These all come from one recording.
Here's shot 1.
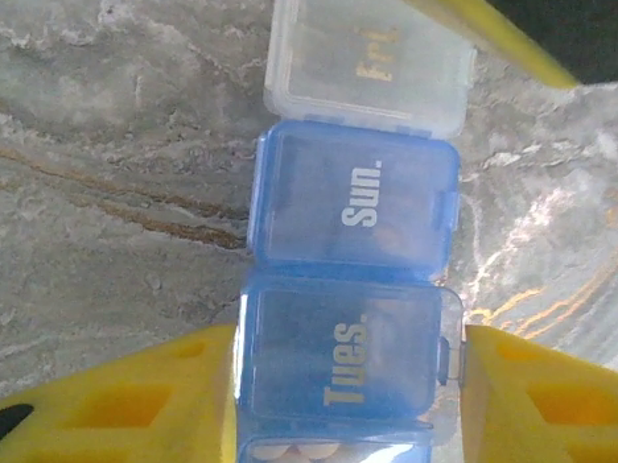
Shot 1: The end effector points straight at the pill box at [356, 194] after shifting 0.1 cm right and 2.3 cm up.
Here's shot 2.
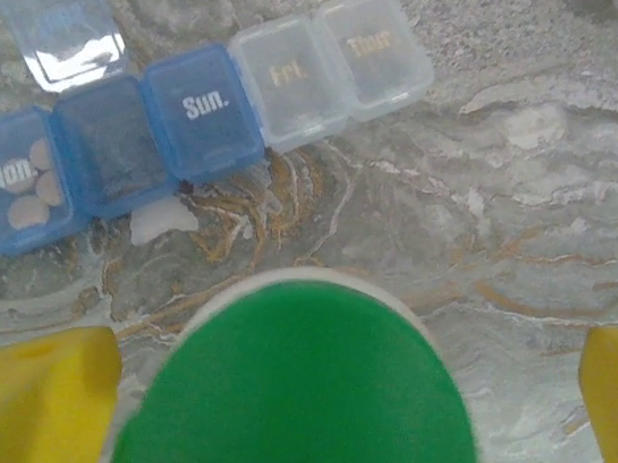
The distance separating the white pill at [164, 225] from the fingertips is 9.7 cm.
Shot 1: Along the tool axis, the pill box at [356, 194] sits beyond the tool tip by 1.9 cm.
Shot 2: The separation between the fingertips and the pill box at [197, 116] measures 9.1 cm.
